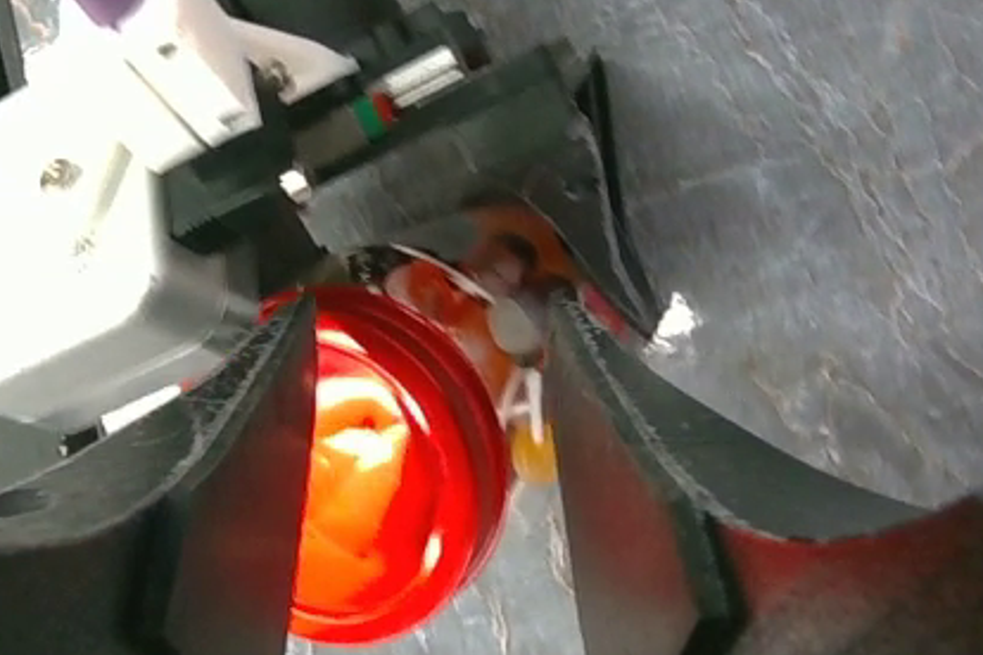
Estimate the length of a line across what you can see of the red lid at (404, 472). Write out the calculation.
True size ≈ 5.6 cm
Edge pixels: (395, 635), (413, 313)
Size in pixels = √((413 - 395)² + (635 - 313)²) = 323 px
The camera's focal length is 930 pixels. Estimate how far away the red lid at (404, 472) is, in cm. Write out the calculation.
Depth = focal length × true size / size in pixels = 930 × 5.6 / 323 = 16.1 cm
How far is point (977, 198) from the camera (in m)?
0.237
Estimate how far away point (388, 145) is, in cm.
17.0
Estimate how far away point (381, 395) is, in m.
0.158
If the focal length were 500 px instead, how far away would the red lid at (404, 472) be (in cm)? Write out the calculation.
Depth = focal length × true size / size in pixels = 500 × 5.6 / 323 = 8.7 cm
